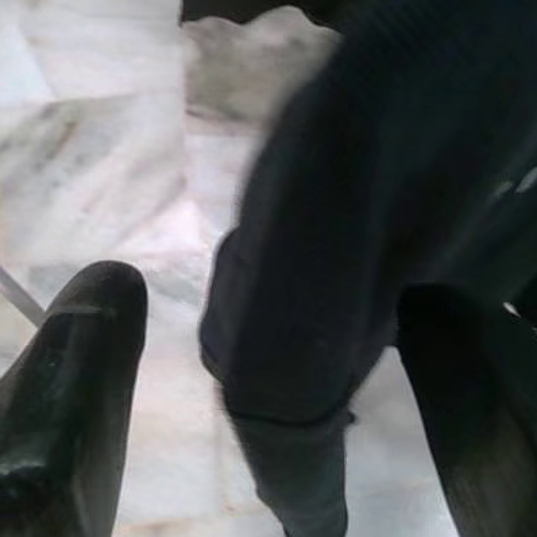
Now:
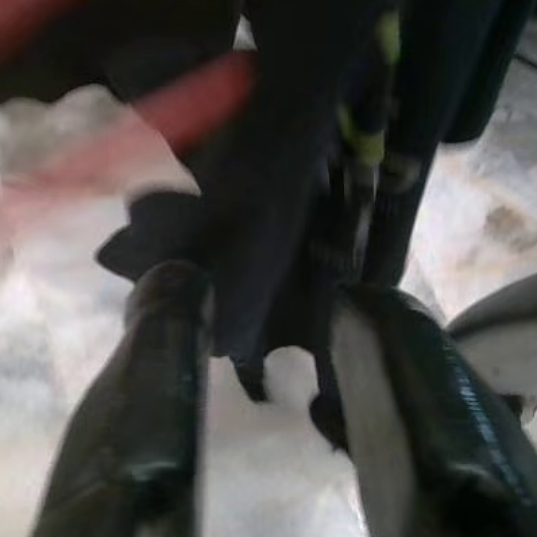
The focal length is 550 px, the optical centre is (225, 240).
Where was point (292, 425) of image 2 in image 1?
hidden
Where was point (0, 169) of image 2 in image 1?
[186, 97]
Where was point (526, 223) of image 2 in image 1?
out of view
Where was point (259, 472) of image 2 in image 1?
[390, 450]
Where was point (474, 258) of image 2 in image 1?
out of view
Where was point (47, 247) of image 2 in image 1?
[218, 181]
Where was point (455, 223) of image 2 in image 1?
out of view
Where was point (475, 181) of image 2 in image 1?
out of view
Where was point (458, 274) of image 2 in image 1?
out of view
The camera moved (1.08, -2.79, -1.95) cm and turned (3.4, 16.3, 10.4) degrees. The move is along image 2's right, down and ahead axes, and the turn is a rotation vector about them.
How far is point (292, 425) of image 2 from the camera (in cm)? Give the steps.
Match in image 1: hidden, so can't triangulate
Depth by eye ≈ 77.9 cm
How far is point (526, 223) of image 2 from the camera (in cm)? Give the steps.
Match in image 1: out of view, so can't triangulate
Depth by eye ≈ 102.5 cm
